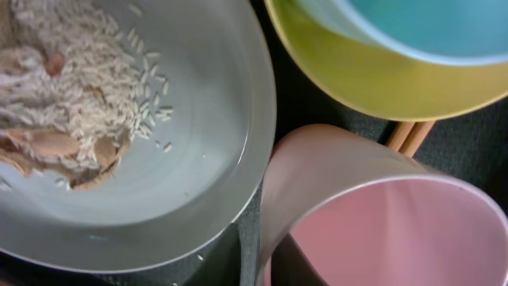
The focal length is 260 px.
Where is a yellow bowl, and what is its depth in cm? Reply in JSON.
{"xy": [395, 87], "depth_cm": 10.4}
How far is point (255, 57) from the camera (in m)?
0.119
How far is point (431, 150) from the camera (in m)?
0.153
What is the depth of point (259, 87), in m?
0.125
